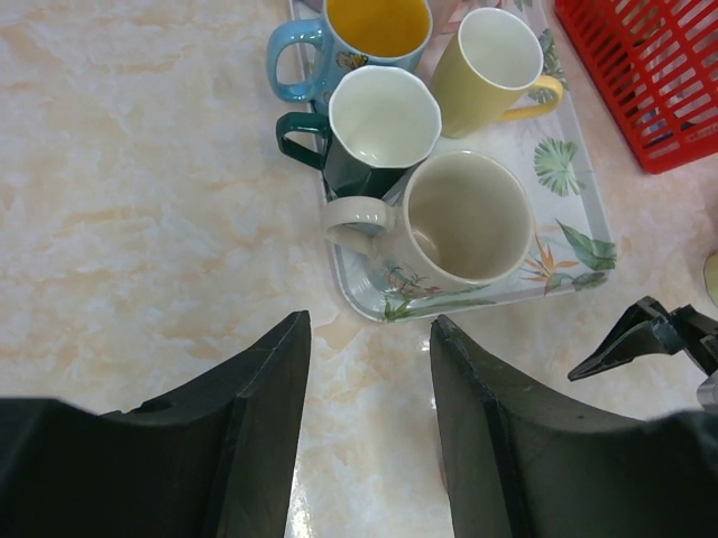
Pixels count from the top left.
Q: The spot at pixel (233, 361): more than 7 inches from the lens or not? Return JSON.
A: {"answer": false}
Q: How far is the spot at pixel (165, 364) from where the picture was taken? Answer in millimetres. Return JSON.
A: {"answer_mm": 347}
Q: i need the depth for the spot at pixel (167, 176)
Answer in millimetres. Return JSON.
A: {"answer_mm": 383}
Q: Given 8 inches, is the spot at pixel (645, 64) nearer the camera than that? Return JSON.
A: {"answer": false}
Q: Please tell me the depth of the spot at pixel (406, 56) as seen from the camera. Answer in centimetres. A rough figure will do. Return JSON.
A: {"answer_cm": 32}
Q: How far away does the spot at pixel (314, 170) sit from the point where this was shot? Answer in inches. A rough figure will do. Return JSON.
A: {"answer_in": 16}
